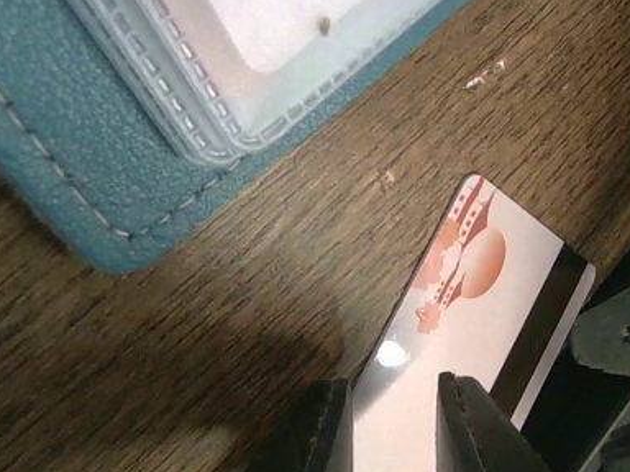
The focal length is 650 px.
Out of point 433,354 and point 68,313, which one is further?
point 433,354

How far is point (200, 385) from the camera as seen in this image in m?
0.08

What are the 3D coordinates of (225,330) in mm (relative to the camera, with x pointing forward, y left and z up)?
(84, 11, -12)

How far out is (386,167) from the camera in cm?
9.0

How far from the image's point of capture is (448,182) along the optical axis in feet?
0.32

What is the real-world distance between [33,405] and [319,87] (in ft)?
0.15

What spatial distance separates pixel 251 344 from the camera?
0.09 metres

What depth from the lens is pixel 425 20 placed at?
74mm

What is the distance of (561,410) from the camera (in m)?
0.16

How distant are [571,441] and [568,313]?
0.146 feet

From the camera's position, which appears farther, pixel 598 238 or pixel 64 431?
pixel 598 238

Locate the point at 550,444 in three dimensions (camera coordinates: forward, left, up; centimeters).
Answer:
(16.0, -5.9, -5.3)

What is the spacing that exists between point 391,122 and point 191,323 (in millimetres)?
37

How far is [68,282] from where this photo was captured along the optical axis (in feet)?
0.23

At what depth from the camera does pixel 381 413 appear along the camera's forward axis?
0.352 ft

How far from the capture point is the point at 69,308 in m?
0.07

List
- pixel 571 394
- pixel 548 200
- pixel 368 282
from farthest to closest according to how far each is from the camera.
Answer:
pixel 571 394 → pixel 548 200 → pixel 368 282

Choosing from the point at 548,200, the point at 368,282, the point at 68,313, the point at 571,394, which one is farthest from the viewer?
the point at 571,394

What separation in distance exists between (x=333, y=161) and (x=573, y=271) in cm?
7.1

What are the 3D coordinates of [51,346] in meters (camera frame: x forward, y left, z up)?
(0.071, 0.027, -0.011)

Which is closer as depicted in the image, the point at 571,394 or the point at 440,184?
the point at 440,184

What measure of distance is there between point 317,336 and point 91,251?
0.04 meters
